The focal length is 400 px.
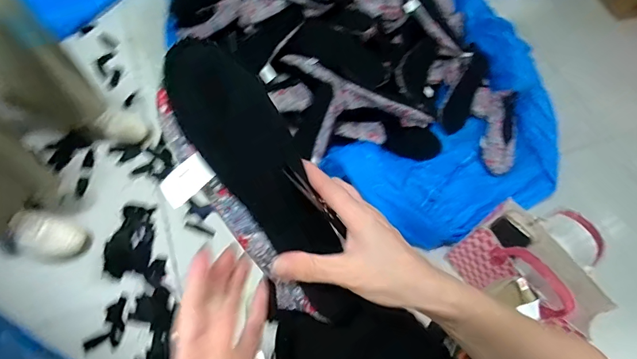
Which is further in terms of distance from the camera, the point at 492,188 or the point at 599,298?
the point at 492,188

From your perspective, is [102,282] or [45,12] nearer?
[102,282]

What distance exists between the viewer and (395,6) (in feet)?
3.38

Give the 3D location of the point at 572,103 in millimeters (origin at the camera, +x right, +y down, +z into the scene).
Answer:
(775, -230, 1203)

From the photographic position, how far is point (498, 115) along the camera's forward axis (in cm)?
108.2

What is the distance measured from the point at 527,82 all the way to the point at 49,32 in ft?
3.79

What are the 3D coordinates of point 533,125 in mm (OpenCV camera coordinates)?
(580, -147, 1067)

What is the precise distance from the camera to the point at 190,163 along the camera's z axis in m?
0.26

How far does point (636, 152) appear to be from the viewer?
1.09 meters

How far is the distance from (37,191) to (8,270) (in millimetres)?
185

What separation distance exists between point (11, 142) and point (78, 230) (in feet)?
0.74

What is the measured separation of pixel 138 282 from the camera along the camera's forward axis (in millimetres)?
860

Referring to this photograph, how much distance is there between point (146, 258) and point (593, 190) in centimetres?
127.2

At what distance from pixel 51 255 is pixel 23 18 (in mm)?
461

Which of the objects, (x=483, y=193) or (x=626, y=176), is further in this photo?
(x=626, y=176)

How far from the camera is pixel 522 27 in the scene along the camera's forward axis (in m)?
1.71

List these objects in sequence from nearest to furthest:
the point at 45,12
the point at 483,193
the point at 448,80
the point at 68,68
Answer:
the point at 68,68
the point at 483,193
the point at 448,80
the point at 45,12

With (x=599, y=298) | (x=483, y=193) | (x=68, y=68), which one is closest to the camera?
(x=599, y=298)

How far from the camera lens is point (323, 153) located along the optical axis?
3.092 feet

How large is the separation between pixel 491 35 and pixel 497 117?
0.940 feet

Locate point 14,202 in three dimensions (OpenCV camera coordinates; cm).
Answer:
(-60.9, 4.7, 79.2)

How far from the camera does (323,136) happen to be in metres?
0.93

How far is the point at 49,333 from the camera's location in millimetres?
795
